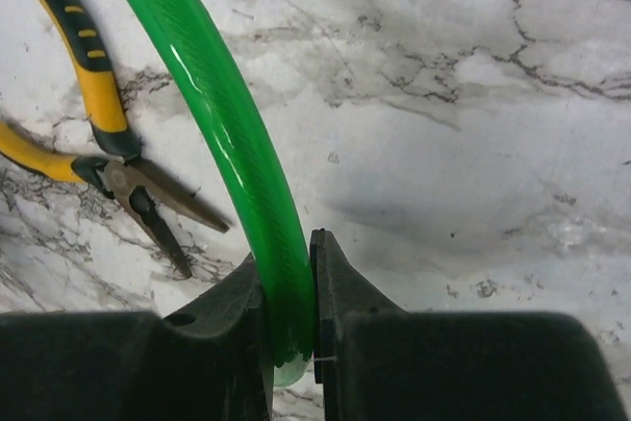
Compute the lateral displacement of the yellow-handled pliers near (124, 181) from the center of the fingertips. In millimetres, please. Roughly 87 millimetres left.
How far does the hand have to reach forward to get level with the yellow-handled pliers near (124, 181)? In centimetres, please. 4.7 centimetres ahead.
